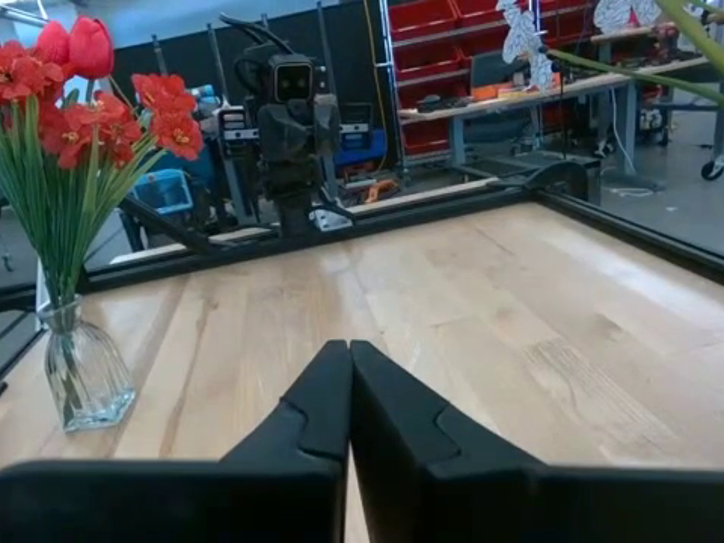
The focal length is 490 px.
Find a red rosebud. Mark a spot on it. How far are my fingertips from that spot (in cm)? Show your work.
Where the fingertips would meet: pixel (350, 356), depth ≈ 10.9 cm
Red rosebud: pixel (89, 42), depth ≈ 35.4 cm
Forward = object depth − fingertip depth = 35.4 − 10.9 = 24.5 cm
Right of the fingertips ≈ -16.8 cm
Down from the fingertips ≈ -18.9 cm
Straight-line distance = √(forward² + right² + down²) = √(24.5² + (-16.8)² + (-18.9)²) = 35.2 cm
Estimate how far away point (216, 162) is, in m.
2.486
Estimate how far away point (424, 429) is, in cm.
6.5
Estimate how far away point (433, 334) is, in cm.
45.4
